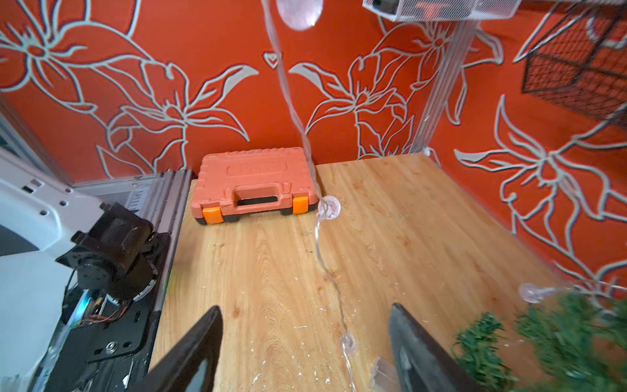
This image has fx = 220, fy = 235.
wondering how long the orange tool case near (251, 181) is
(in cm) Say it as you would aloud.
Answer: twenty-six centimetres
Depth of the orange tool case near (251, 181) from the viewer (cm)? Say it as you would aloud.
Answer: fifty centimetres
